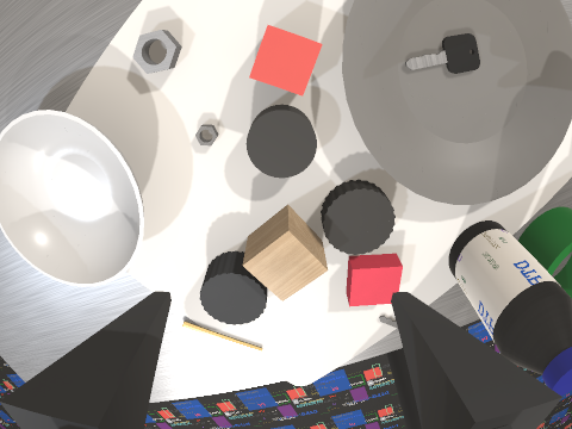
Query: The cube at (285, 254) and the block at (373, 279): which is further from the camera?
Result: block
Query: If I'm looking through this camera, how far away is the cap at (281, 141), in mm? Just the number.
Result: 212
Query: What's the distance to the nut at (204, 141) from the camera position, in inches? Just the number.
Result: 9.0
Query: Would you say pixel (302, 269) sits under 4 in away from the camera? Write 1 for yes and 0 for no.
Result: 0
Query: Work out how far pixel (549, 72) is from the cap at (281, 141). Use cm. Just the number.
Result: 20.4
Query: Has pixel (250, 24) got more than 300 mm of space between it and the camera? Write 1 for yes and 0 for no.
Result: 0
